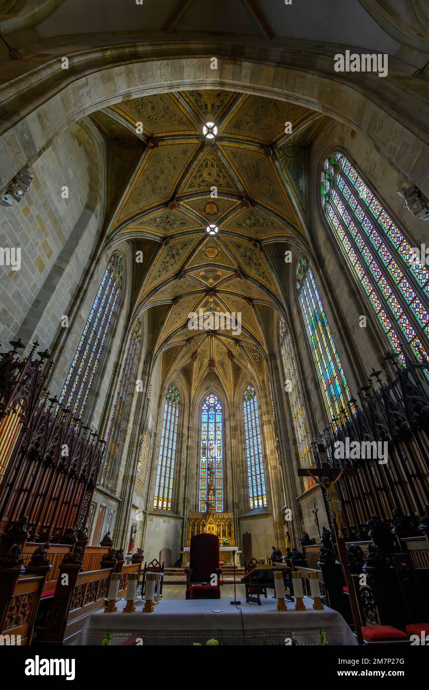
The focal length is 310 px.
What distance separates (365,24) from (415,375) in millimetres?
7169

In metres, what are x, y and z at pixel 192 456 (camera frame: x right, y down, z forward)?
(-1.50, 7.80, 21.78)

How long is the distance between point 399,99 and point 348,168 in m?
3.93

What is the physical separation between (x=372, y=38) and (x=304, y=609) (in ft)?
32.3

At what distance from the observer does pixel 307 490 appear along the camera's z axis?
11414 millimetres

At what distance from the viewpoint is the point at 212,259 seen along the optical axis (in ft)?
54.0

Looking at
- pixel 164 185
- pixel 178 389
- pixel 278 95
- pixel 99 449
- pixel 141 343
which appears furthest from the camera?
pixel 178 389

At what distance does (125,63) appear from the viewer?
22.2 ft

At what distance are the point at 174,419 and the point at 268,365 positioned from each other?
29.0 feet

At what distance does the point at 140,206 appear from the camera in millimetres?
12328

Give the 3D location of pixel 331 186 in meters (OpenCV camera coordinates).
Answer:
(3.81, -5.15, 10.15)

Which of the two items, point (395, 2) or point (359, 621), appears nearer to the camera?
point (359, 621)

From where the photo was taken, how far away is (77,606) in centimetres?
398

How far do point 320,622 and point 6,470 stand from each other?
535cm

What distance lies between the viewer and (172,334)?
64.1 feet

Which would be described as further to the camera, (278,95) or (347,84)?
(278,95)

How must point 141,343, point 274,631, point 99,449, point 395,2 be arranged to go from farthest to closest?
point 141,343 → point 99,449 → point 395,2 → point 274,631

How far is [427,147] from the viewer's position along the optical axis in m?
4.77

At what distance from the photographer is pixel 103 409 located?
11414 millimetres

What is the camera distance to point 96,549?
6.34m

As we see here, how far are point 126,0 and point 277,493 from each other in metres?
19.8

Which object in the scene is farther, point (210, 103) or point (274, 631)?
point (210, 103)

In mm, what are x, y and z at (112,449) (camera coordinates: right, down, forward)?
(-4294, 4441, 13219)
